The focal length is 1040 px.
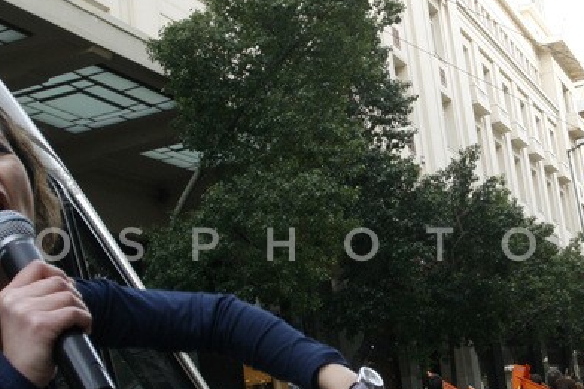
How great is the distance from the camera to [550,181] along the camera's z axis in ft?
173

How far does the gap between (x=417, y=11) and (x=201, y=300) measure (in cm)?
3374

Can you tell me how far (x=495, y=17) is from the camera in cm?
4914

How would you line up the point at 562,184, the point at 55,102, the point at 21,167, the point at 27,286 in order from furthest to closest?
1. the point at 562,184
2. the point at 55,102
3. the point at 21,167
4. the point at 27,286

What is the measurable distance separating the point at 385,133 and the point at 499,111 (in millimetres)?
22062

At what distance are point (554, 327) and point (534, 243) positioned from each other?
732 centimetres

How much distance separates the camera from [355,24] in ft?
46.5

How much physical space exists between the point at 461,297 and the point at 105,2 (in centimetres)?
918

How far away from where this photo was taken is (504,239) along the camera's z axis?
21.8 metres

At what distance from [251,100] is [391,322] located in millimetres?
8423

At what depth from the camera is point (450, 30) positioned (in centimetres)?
3758

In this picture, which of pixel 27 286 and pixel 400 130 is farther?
pixel 400 130

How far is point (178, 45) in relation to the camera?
14329 millimetres

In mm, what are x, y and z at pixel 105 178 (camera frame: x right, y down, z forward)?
(-3310, -279, 19448)

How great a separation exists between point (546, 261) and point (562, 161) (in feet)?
109

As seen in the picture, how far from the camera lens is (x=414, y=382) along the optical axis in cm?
2821

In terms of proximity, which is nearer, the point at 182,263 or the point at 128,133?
the point at 182,263

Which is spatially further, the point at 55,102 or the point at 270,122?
the point at 55,102

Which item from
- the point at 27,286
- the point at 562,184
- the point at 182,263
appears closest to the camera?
the point at 27,286

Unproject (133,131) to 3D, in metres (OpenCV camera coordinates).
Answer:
(-2.65, -1.05, 18.36)

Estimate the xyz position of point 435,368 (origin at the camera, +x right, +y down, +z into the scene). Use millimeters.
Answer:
(4081, 4968, 29311)

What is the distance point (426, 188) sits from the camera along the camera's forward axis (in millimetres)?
21751

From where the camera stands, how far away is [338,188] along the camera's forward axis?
1397 centimetres
